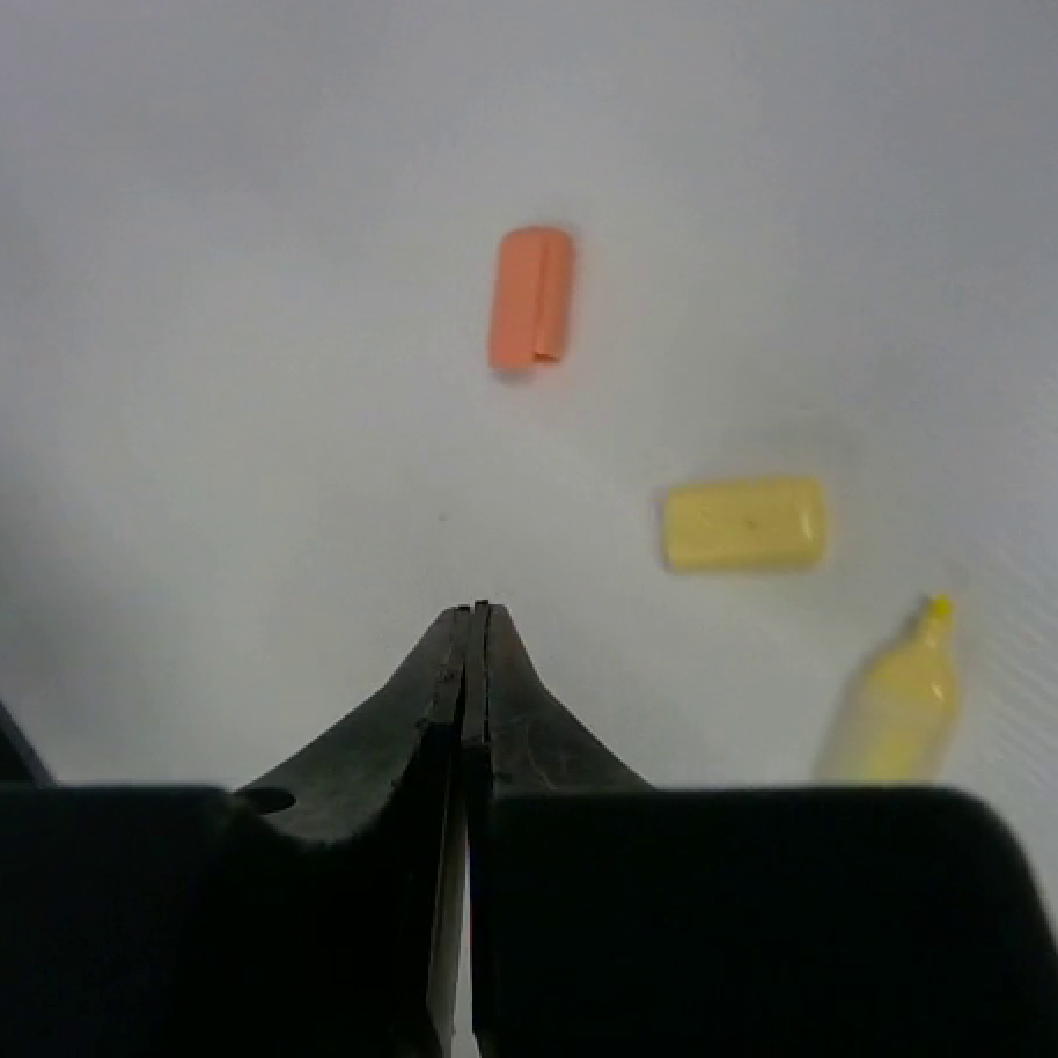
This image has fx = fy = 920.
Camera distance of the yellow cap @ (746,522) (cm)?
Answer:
About 23.9 centimeters from the camera.
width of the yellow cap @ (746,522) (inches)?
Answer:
Roughly 0.9 inches.
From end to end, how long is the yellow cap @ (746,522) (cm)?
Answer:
It comes to about 4.4 centimeters.
